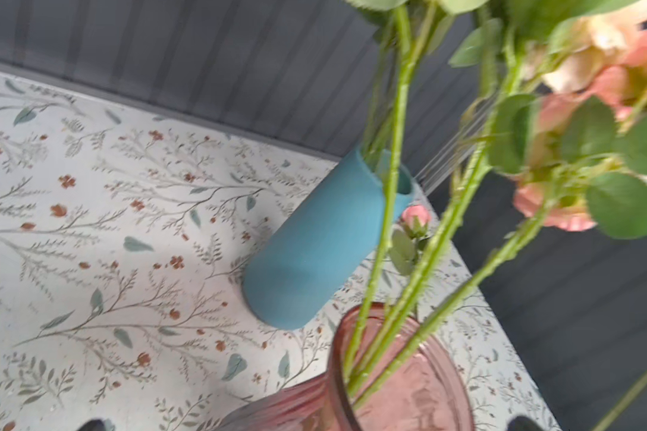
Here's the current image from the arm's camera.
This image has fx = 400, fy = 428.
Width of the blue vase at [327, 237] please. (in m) roughly 0.083 meters
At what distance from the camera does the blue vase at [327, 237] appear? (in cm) roughly 38.5 centimeters
